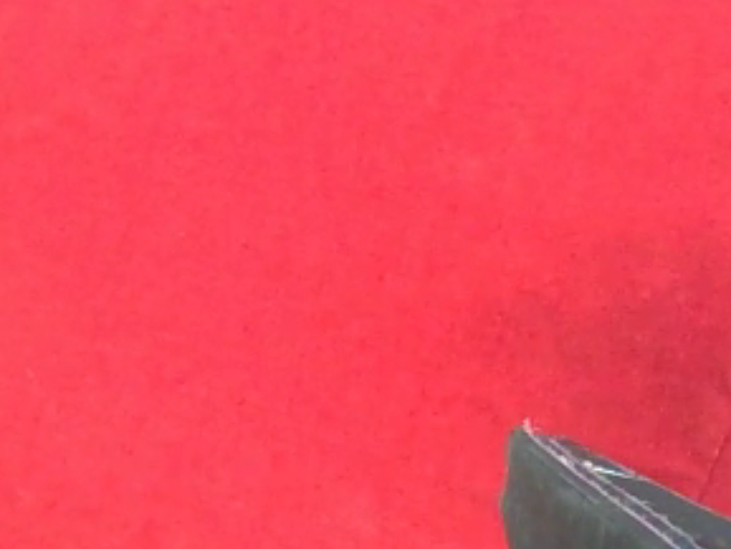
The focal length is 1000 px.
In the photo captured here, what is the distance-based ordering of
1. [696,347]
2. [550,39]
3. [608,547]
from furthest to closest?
[550,39] → [696,347] → [608,547]

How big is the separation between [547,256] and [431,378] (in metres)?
0.052

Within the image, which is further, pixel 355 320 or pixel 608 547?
pixel 355 320

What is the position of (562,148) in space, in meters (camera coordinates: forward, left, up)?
(0.325, -0.061, 0.040)

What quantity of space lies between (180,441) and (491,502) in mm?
100

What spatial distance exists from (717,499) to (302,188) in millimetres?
156

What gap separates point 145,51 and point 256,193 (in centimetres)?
7.0

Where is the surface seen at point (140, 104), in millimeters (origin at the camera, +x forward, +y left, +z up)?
(349, 80, 60)

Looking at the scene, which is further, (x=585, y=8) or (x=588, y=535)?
(x=585, y=8)

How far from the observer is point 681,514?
113 mm

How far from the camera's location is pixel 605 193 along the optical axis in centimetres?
32.0

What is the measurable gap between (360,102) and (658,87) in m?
0.093

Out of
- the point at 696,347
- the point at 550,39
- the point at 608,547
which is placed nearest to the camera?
the point at 608,547

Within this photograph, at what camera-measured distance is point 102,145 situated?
13.67 inches

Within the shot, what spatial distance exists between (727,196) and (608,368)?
63 mm

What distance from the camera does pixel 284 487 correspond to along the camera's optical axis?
0.315 m

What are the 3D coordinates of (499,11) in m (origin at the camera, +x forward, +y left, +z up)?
(0.337, -0.043, 0.086)

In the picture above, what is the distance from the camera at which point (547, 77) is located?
0.330 meters

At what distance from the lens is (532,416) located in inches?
12.19

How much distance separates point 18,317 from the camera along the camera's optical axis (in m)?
0.339

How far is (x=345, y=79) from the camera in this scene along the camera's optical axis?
1.114ft

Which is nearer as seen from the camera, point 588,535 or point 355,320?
point 588,535

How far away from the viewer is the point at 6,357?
33.6 centimetres
